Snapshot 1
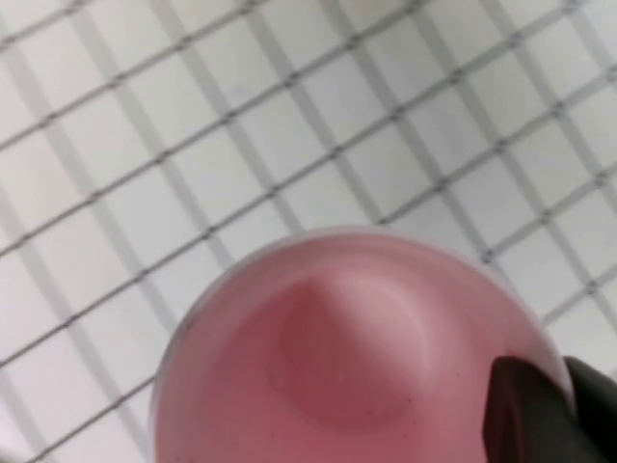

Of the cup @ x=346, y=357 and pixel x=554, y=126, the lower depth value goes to the cup @ x=346, y=357.
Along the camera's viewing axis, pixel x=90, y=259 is 286 mm out.
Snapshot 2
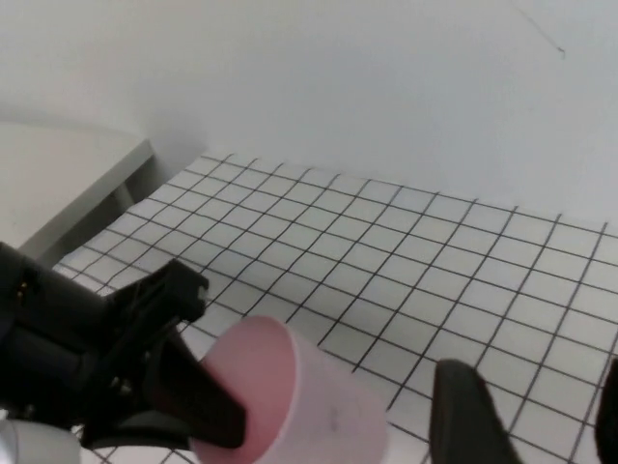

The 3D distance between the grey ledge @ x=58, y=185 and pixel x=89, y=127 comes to 175 mm.
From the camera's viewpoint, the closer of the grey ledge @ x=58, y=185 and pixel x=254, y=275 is pixel x=254, y=275.
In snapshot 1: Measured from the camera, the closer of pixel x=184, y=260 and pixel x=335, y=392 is pixel x=335, y=392.
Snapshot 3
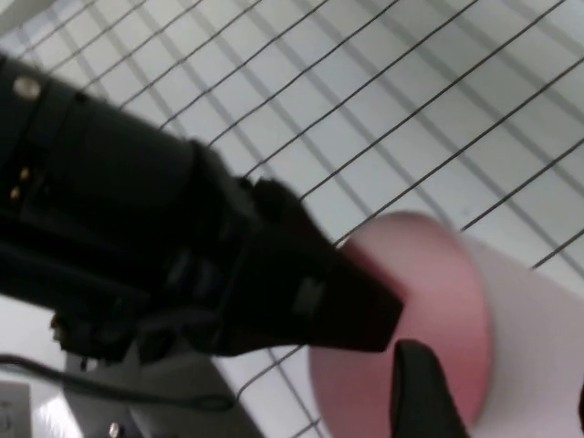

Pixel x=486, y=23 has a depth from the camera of 435 mm.
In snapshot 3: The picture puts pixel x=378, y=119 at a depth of 432 mm.
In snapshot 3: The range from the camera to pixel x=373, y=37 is 457 mm.
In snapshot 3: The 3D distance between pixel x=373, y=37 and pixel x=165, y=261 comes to 370 mm.
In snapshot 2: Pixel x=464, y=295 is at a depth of 591 mm.
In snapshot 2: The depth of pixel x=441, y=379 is 105 mm.
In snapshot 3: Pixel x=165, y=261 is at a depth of 143 mm.
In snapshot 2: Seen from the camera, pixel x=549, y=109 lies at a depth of 584 mm.
